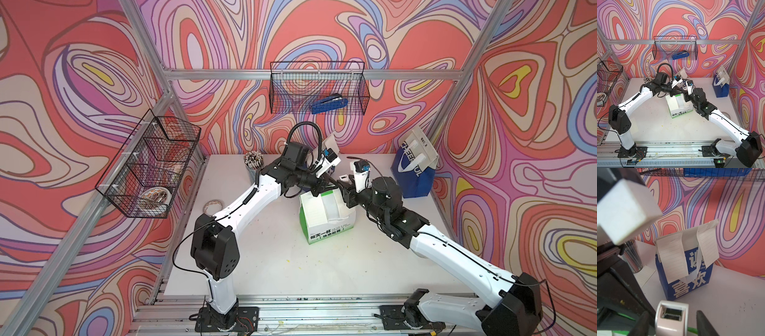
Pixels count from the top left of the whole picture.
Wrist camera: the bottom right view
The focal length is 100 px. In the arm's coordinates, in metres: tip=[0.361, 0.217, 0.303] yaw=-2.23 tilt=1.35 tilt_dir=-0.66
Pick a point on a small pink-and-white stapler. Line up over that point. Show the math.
Small pink-and-white stapler: pixel (671, 326)
Going straight down, the gripper lands at: (673, 320)
Gap right in the picture ≈ -0.002 m
Gap up in the picture ≈ -0.005 m
Picture right, in the arm's axes = (cos(yaw), sin(yaw)) = (cos(-2.23), sin(-2.23)) = (-0.612, -0.790)
Picture up, in the arm's axes = (-sin(yaw), cos(yaw)) = (0.790, -0.612)
Move = gap right * picture right + gap up * picture up = -0.002 * (-0.612, -0.790) + (-0.005) * (0.790, -0.612) = (-0.003, 0.005) m
Goal = tip + move = (0.361, 0.217) + (-0.003, 0.005) = (0.358, 0.222) m
Distance to move = sqrt((-0.003)^2 + 0.005^2) = 0.006 m
Lined up before moving (within 0.02 m)? 0.006 < 0.02, so yes
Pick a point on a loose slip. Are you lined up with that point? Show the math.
Loose slip: pixel (646, 275)
Going straight down, the gripper lands at: (673, 320)
Gap right in the picture ≈ -0.133 m
Gap up in the picture ≈ 0.304 m
Picture right, in the arm's axes = (cos(yaw), sin(yaw)) = (cos(-2.23), sin(-2.23)) = (-0.612, -0.790)
Picture up, in the arm's axes = (-sin(yaw), cos(yaw)) = (0.790, -0.612)
Move = gap right * picture right + gap up * picture up = -0.133 * (-0.612, -0.790) + 0.304 * (0.790, -0.612) = (0.322, -0.081) m
Goal = tip + move = (0.361, 0.217) + (0.322, -0.081) = (0.683, 0.136) m
Distance to move = sqrt(0.322^2 + (-0.081)^2) = 0.332 m
Lined up (within 0.02 m)? 0.332 >= 0.02, so no
